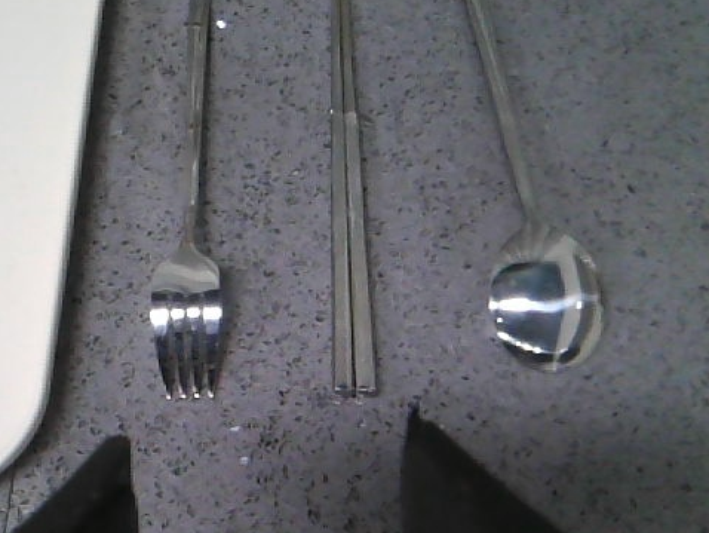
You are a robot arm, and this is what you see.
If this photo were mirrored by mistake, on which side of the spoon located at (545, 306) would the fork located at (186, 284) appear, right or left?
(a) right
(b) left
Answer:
a
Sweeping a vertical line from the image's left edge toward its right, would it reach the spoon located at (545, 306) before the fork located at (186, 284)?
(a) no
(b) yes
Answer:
a
